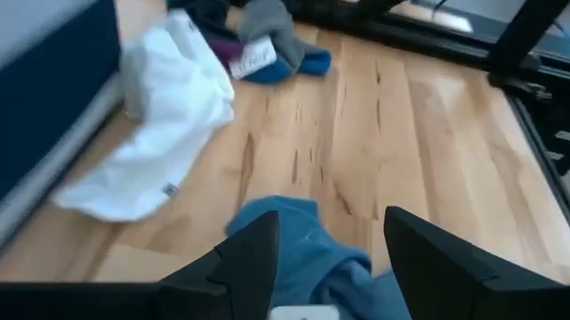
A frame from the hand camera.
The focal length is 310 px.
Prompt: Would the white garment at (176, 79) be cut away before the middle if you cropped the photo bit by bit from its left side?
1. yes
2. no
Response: 1

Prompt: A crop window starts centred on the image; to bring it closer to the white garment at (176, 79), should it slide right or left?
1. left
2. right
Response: 1

